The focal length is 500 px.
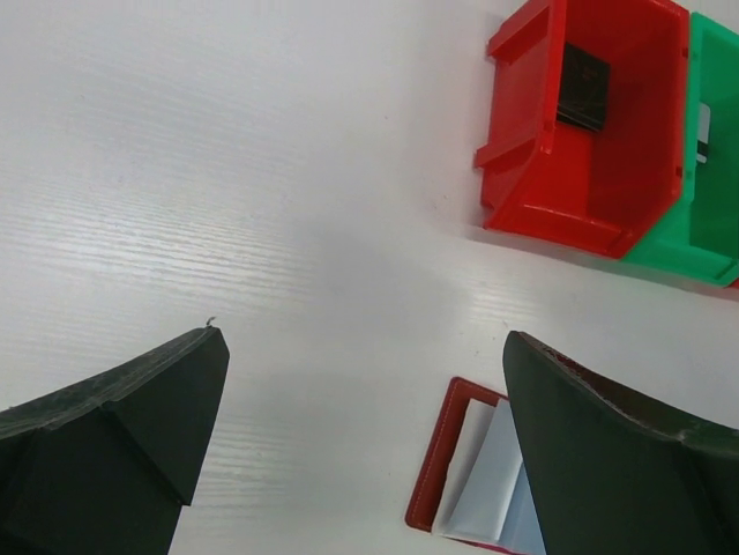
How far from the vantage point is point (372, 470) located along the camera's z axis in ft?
1.052

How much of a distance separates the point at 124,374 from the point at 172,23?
10.50 inches

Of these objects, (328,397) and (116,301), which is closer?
(116,301)

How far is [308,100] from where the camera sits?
325mm

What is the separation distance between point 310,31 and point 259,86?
2.09 inches

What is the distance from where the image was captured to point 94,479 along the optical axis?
3.27 inches

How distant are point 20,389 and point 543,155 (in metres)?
0.315

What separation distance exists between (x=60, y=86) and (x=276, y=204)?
5.17 inches

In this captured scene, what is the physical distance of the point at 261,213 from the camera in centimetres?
30.9

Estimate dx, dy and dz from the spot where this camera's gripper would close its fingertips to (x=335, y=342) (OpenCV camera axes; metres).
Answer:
(-0.020, 0.023, 0.169)

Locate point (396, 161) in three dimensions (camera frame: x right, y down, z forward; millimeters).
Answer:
(19, -79, 344)

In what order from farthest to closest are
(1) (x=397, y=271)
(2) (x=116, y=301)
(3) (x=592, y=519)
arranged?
(1) (x=397, y=271) > (2) (x=116, y=301) > (3) (x=592, y=519)

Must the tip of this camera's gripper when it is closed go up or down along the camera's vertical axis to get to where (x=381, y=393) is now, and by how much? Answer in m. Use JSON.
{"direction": "down", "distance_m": 0.058}

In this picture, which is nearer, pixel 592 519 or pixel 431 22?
pixel 592 519

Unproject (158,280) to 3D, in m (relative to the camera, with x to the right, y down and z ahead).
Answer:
(-0.119, 0.002, 0.285)

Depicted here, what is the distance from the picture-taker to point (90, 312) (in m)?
0.271

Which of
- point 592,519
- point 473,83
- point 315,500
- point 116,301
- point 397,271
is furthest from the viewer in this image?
point 473,83

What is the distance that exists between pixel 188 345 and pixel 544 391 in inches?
3.37

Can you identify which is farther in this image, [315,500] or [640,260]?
[640,260]

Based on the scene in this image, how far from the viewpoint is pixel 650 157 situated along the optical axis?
0.351 meters

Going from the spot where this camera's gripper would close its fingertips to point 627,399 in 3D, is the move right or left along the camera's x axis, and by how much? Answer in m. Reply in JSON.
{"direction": "right", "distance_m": 0.049}

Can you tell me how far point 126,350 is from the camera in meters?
0.276

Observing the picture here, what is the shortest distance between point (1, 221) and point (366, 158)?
0.687 feet

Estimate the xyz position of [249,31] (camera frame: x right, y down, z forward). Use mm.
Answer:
(-75, -153, 315)

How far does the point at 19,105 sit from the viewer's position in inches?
10.53

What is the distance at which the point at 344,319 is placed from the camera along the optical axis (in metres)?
0.322

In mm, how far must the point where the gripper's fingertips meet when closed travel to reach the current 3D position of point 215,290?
171
